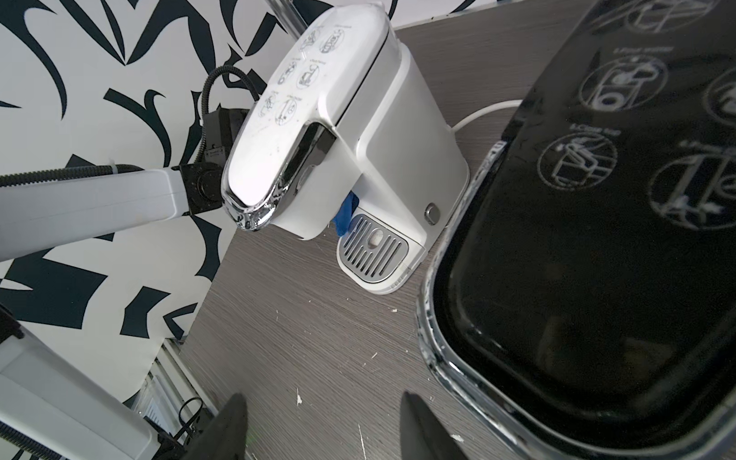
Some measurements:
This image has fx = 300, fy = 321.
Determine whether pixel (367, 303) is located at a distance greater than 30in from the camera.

nope

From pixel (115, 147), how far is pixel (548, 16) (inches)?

roughly 27.3in

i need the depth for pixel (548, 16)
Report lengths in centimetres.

roughly 43.7cm

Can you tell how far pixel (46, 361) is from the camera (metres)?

roughly 0.238m

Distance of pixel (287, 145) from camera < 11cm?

nope

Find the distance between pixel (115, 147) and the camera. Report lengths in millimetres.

roughly 485mm

